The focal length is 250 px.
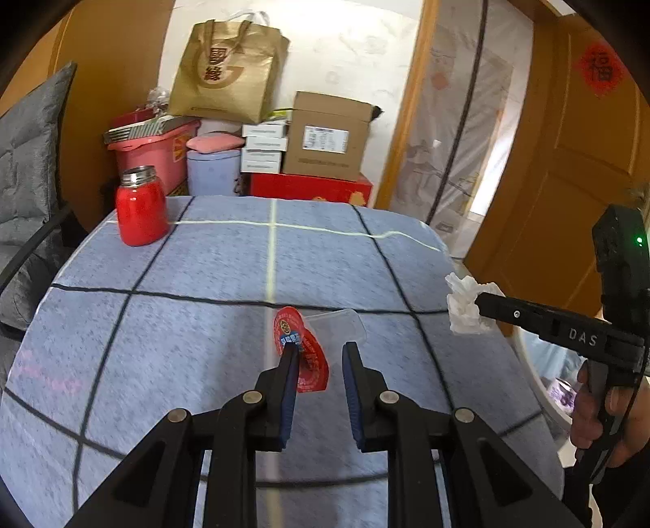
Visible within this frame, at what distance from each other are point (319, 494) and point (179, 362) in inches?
5.78

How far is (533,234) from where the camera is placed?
85.2 centimetres

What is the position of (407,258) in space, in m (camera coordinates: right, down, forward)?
(0.125, -0.037, 0.351)

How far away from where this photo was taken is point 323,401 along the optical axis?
17.7cm

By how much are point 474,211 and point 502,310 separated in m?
1.492

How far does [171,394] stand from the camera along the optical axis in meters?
0.152

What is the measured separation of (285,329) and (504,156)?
1645mm

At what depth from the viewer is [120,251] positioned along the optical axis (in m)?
0.260

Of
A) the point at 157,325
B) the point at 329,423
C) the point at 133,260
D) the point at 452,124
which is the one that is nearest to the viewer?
the point at 329,423

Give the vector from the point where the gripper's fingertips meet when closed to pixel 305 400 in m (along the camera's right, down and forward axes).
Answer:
(-0.012, 0.054, 0.044)

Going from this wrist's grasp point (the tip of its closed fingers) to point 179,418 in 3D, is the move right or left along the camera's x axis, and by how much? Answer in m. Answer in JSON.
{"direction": "left", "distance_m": 0.042}

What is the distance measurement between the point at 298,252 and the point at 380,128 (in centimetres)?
75.0

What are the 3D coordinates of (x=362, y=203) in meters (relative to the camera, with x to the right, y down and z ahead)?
(0.138, -0.275, 0.814)

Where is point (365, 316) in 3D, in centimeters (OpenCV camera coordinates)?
(4.5, 3.4, 25.5)

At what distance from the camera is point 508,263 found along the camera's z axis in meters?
1.034

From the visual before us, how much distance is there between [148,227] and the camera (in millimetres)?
275

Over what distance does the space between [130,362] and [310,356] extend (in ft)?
0.553

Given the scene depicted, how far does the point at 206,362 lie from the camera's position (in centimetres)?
18.1

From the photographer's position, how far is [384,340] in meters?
0.234

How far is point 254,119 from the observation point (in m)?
0.577

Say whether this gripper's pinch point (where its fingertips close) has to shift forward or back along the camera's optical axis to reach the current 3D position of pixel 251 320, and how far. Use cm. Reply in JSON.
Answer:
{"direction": "forward", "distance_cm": 9.4}

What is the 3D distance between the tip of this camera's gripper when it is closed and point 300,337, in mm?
23

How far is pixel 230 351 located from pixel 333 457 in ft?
0.385

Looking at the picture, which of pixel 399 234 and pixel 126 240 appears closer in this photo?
pixel 126 240

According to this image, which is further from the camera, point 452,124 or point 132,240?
point 452,124

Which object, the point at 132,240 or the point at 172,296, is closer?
the point at 172,296

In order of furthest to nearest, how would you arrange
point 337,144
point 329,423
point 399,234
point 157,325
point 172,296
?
1. point 337,144
2. point 399,234
3. point 172,296
4. point 157,325
5. point 329,423
